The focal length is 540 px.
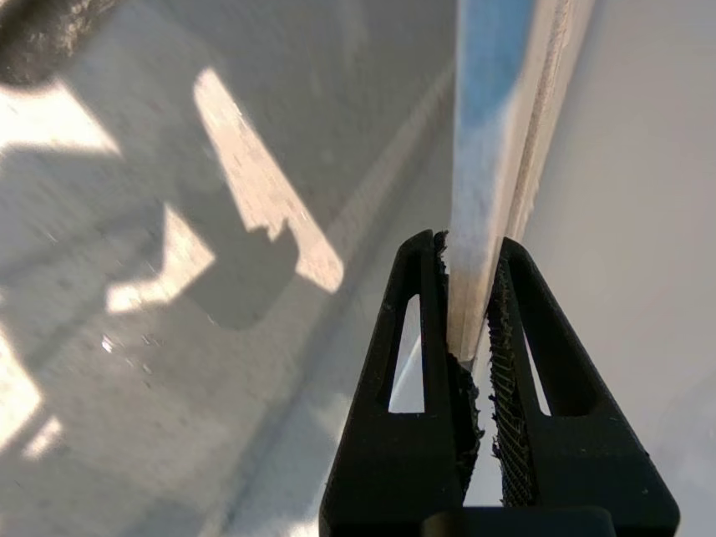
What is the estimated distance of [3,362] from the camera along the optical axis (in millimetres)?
173

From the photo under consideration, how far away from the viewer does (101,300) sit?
18.7 cm

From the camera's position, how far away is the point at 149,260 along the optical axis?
0.194 metres

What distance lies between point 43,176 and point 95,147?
0.017 metres

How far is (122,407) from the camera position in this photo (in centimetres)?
19.6

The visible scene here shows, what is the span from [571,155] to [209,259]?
0.804ft

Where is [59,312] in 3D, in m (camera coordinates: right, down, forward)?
(-0.094, 0.014, 0.180)

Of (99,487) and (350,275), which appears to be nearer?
(99,487)

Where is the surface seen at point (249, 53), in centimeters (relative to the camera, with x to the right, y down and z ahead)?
(-4.0, -8.0, 20.4)

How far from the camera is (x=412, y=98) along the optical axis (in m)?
0.256

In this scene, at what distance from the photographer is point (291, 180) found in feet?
0.736

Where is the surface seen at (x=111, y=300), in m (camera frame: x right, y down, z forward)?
(-0.082, 0.011, 0.189)

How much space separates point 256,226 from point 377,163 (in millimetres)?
67

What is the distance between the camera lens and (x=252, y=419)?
23.0 cm

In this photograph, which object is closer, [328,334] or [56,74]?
[56,74]

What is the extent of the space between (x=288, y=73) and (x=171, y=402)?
133 mm

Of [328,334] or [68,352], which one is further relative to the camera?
[328,334]

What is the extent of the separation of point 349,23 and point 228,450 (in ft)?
0.606

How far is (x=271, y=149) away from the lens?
21.7cm

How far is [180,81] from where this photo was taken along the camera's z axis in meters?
0.191

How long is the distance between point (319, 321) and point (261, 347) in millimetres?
30
